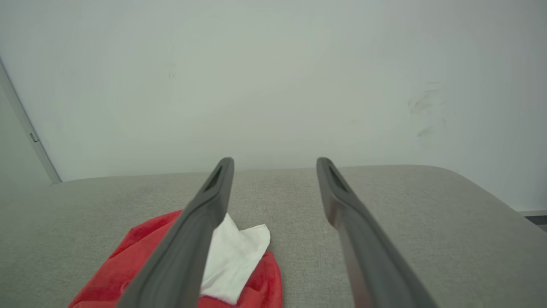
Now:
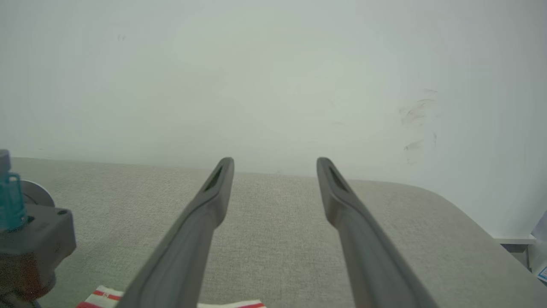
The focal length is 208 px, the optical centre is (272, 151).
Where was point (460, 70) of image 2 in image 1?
[457, 61]
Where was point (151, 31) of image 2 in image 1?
[195, 65]
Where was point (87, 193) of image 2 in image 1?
[170, 190]
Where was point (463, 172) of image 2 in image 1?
[476, 151]
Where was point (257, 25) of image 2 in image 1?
[278, 49]
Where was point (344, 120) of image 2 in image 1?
[359, 117]
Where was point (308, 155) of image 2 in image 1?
[331, 151]
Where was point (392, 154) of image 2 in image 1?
[406, 142]
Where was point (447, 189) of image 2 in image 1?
[464, 168]
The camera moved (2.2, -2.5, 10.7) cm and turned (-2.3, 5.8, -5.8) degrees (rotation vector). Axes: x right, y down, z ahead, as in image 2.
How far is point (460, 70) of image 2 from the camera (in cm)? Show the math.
Match in image 1: (457, 61)
Lens distortion: too large to triangulate
Depth by eye: about 47.7 cm
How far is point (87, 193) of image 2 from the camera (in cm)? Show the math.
Match in image 1: (170, 190)
Lens distortion: too large to triangulate
Depth by eye: about 32.0 cm
